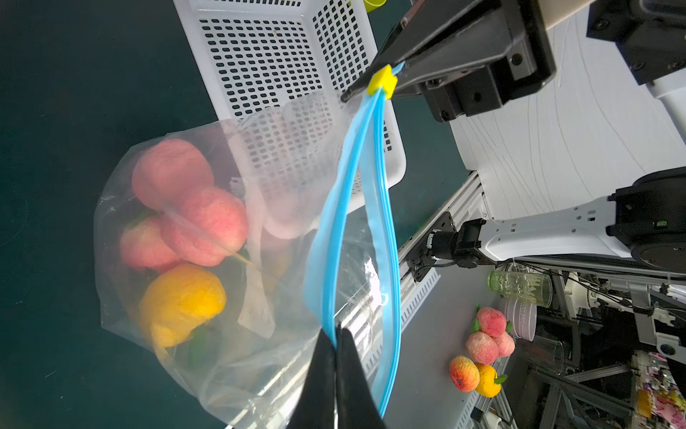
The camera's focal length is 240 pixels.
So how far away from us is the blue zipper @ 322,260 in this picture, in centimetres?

9.1 centimetres

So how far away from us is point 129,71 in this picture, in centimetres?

28.5 centimetres

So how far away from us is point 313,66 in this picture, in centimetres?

42.4 centimetres

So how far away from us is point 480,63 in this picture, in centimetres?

11.7 centimetres

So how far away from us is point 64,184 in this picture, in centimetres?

25.2 centimetres

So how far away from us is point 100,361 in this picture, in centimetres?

26.3 centimetres

